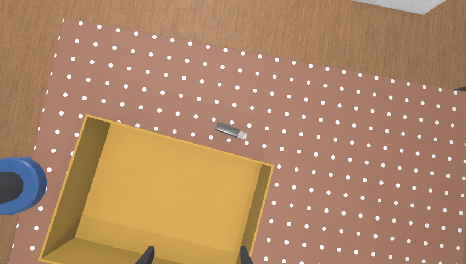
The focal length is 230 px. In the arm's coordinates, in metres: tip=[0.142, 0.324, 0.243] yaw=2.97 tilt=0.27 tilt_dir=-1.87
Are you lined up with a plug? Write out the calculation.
Plug: at (230, 131)
Spot straight below the gripper: (210, 182)
Error right in the picture ≈ 0.033 m
Error up in the picture ≈ 0.088 m
Picture right, in the arm's axes = (cos(yaw), sin(yaw)) = (cos(2.97), sin(2.97)) = (-0.985, 0.171)
Picture up, in the arm's axes = (-sin(yaw), cos(yaw)) = (-0.171, -0.985)
Move = error right · picture right + error up · picture up = 0.033 · (-0.985, 0.171) + 0.088 · (-0.171, -0.985) = (-0.048, -0.081) m
Goal = tip + move = (0.142, 0.324) + (-0.048, -0.081) = (0.094, 0.243) m
Length of the move = √((-0.048)² + (-0.081)²) = 0.094 m
Lined up (within 0.02 m)? 0.094 ≥ 0.02, so no
